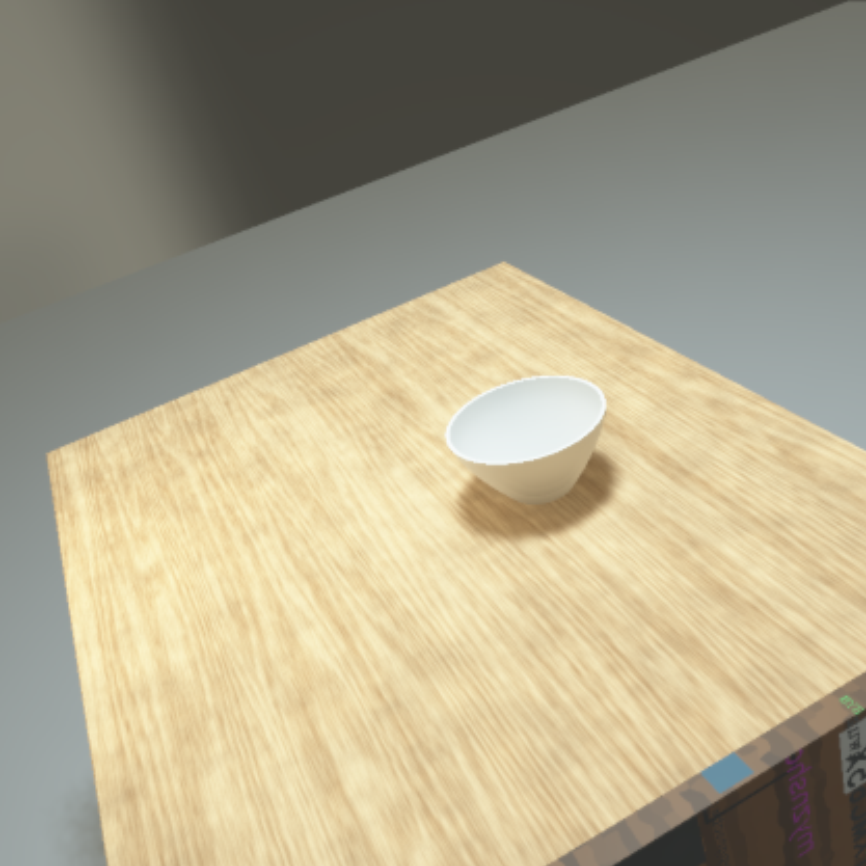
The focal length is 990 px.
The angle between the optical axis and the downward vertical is 61 degrees.
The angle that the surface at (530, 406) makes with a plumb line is 27 degrees.
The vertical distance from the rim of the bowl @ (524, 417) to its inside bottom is 3 inches.
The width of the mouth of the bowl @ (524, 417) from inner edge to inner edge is 7 inches.
